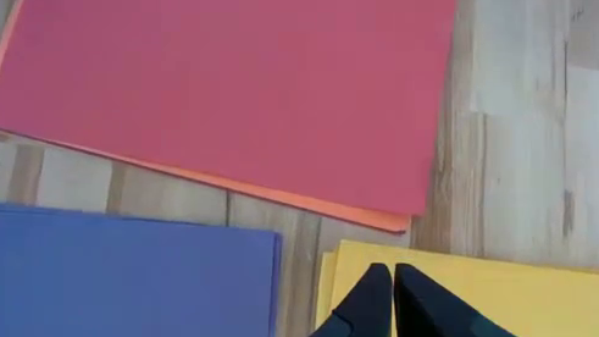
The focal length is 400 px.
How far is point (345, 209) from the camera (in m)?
0.304
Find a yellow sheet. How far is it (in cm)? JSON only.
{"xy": [588, 314], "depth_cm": 32.7}
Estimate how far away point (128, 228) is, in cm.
27.1
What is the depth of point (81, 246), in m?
0.264
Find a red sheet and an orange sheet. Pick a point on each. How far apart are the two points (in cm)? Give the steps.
Red sheet: pixel (267, 89), depth ≈ 30.2 cm
Orange sheet: pixel (384, 220), depth ≈ 30.9 cm
Difference across the image ≈ 13.4 cm
Depth difference = 30.9 − 30.2 = 0.7 cm
Total distance = √(difference across the image² + depth difference²) = √(13.4² + 0.7²) = 13.4 cm
